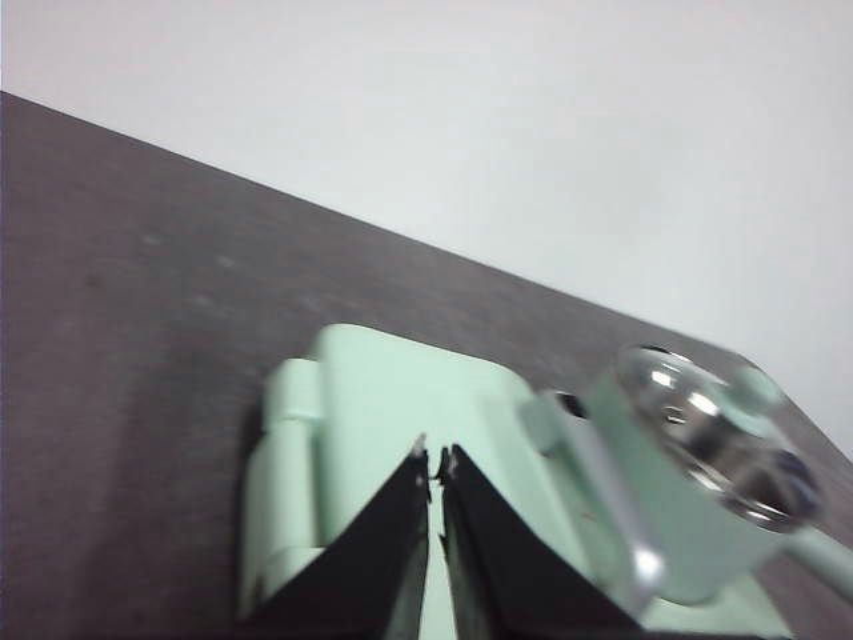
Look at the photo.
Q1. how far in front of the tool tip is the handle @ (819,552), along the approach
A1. about 21.9 centimeters

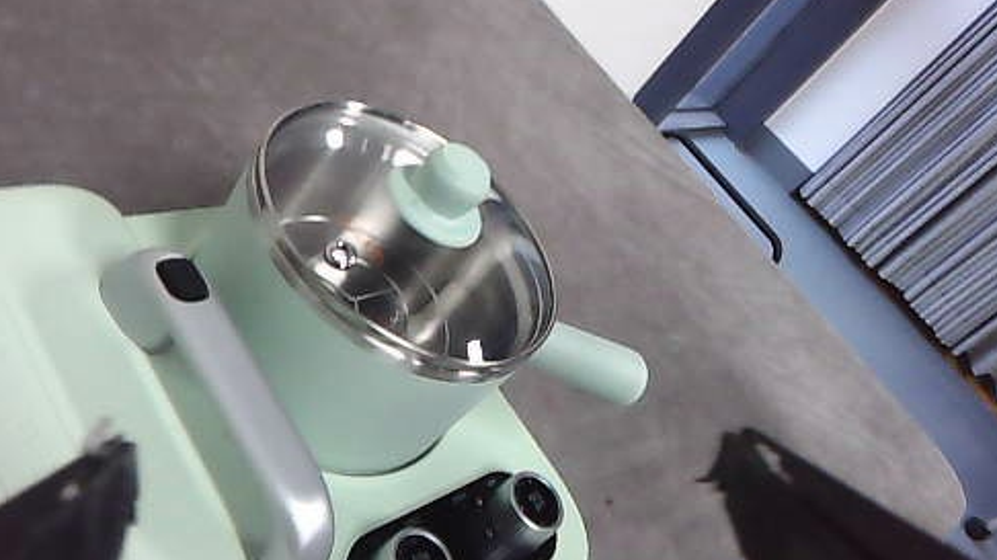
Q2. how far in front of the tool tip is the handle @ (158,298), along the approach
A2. about 21.0 centimeters

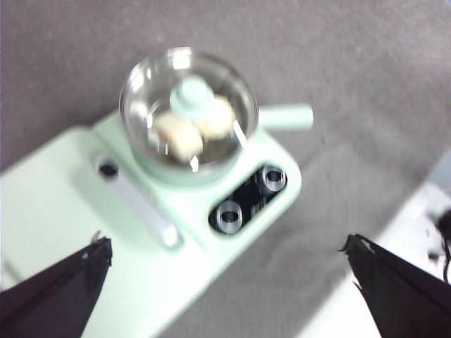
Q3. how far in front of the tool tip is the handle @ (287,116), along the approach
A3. about 30.8 centimeters

